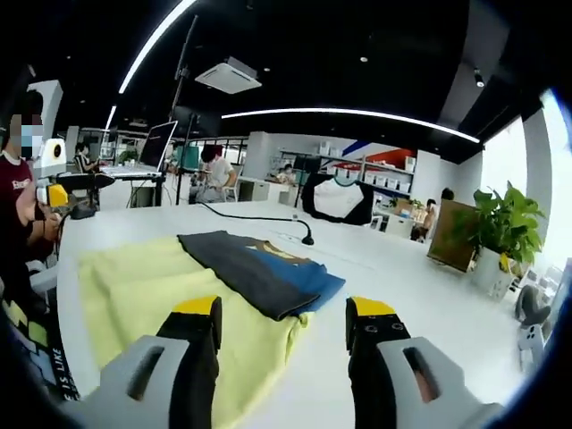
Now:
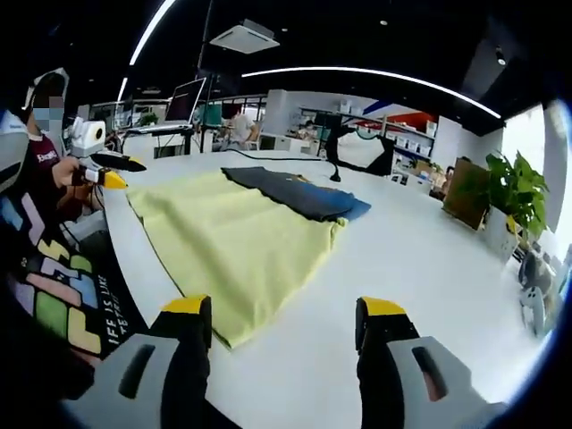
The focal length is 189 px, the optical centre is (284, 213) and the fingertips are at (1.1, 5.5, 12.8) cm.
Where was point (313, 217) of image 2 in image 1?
[269, 314]
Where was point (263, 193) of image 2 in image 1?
[217, 276]
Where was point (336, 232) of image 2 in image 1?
[295, 336]
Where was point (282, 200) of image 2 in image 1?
[238, 289]
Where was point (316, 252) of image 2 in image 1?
[263, 374]
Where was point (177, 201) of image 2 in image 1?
[120, 286]
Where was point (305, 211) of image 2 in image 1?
[261, 305]
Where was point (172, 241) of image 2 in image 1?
[109, 345]
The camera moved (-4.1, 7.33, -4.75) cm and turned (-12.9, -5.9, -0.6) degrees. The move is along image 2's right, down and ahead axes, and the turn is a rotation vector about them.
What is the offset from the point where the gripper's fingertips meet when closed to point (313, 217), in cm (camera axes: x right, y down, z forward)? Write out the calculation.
Same point in image 1: (269, 314)
Lens distortion: too large to triangulate
Depth by eye ≈ 29.6 cm
Right of the camera = (x − centre x) × depth ÷ focal length = (313 − 284) × 29.6 ÷ 189 = 4.5 cm
Down from the camera = (y − centre y) × depth ÷ focal length = (217 − 213) × 29.6 ÷ 189 = 0.6 cm
Offset = (right, down, depth) − fingertips = (4.5, 0.6, 29.6) − (1.1, 5.5, 12.8) = (3.4, -4.9, 16.8) cm
Between the fingers? no
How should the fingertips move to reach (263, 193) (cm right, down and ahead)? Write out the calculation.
Same point in image 1: (217, 276)
Lens distortion: too large to triangulate
Depth by eye ≈ 36.3 cm
Right of the camera ≈ -4.0 cm
Down from the camera ≈ -4.0 cm
Offset = (right, down, depth) − fingertips = (-4.0, -4.0, 36.3) − (1.1, 5.5, 12.8) = (-5.1, -9.5, 23.5) cm
Between the fingers? no
